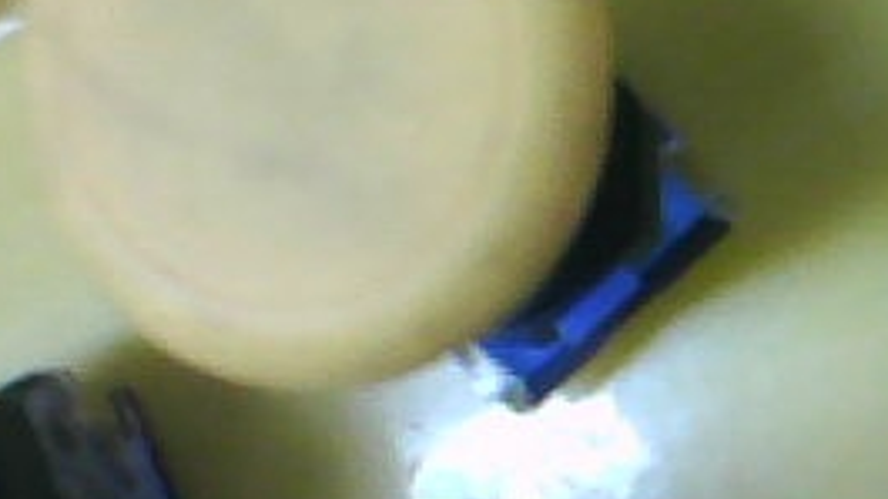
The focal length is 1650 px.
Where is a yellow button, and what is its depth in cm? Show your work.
Pixel: (323, 28)
Edges: (31, 73), (608, 73)
Size in the image = 608 - 31 = 577 px
Physical size: about 3.7 cm
Depth = focal length * physical size / size in the image = 1650 * 3.7 / 577 = 10.6 cm
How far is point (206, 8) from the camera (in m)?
0.103
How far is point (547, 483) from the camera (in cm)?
17.6
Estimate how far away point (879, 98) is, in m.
0.170
